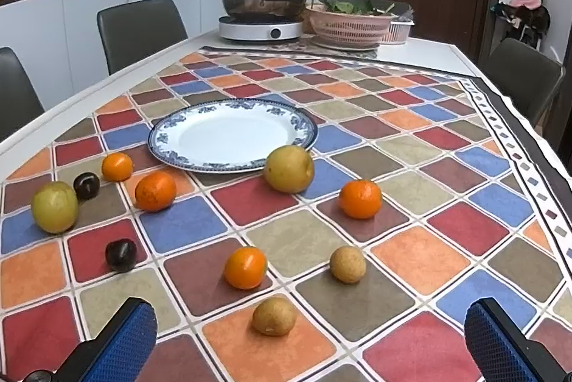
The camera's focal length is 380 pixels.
Before I do anything, I need to know how wide the orange at [361, 199] is. (Unit: centimeters)
About 3.9 centimetres

I'm wondering how far the blue-and-white plate at [226, 136] is from the orange at [361, 199]. (Unit: centimeters)
About 22.6 centimetres

the depth at the orange at [361, 199] (centimeters)?
About 33.2 centimetres

Checking: how far is the blue-and-white plate at [226, 136] from my camera right now (centimeters)?
About 47.7 centimetres

